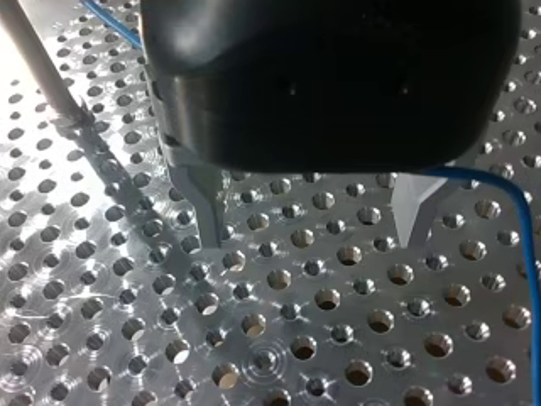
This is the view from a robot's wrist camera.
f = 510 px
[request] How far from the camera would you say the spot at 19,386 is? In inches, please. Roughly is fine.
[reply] About 7 inches.
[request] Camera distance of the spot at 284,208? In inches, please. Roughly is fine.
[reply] Roughly 8 inches.
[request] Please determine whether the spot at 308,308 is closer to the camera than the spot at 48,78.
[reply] yes
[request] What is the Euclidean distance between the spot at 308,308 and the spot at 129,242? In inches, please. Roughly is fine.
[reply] My estimate is 3 inches.
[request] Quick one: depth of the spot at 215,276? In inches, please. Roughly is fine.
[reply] Somewhere near 8 inches.
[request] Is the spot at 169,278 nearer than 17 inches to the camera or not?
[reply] yes
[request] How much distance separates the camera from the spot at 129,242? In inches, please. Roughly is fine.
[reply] About 8 inches.
